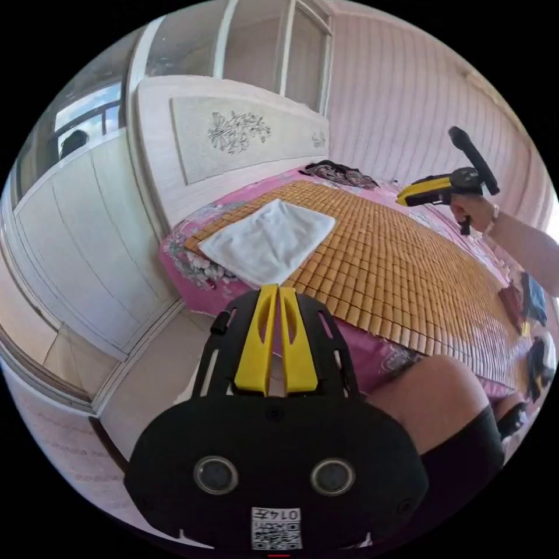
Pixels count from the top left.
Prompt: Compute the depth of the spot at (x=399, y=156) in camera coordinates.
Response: 139.2 centimetres

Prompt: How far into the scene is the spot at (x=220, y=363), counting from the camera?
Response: 6.7 centimetres

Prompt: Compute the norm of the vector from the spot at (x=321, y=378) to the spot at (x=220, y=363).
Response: 4.5 centimetres

